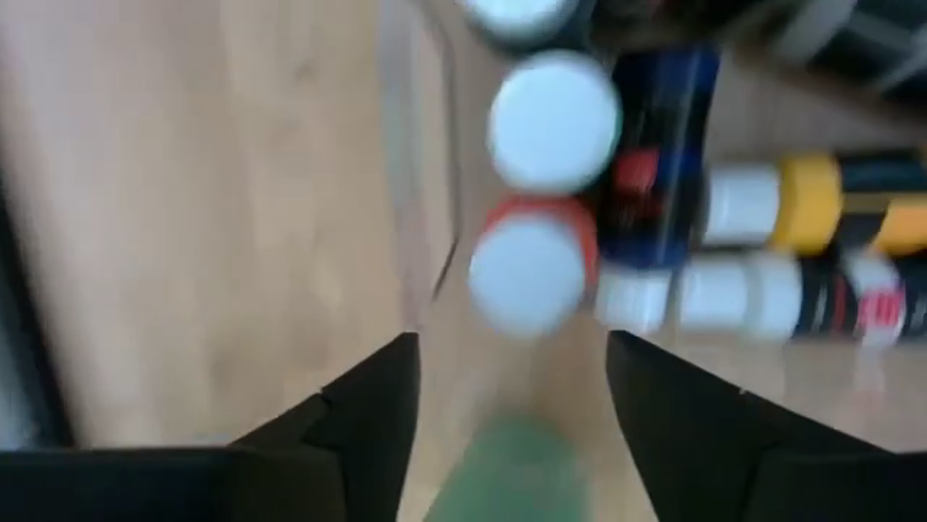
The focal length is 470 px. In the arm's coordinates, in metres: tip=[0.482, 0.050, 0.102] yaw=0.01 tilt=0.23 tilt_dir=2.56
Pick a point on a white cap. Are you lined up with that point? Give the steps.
White cap: at (555, 113)
Where the gripper would land: (535, 258)
Offset right in the picture ≈ 0.009 m
Offset up in the picture ≈ 0.054 m
Picture right, in the arm's axes = (cos(yaw), sin(yaw)) = (cos(0.01), sin(0.01)) = (1.000, 0.010)
Picture up, in the arm's axes = (-sin(yaw), cos(yaw)) = (-0.010, 1.000)
Move = offset right · picture right + offset up · picture up = 0.009 · (1.000, 0.010) + 0.054 · (-0.010, 1.000) = (0.008, 0.054) m
Goal = tip + move = (0.482, 0.050) + (0.008, 0.054) = (0.490, 0.104) m
Length of the move = √(0.008² + 0.054²) = 0.055 m
Lined up (within 0.02 m)? 0.055 ≥ 0.02, so no
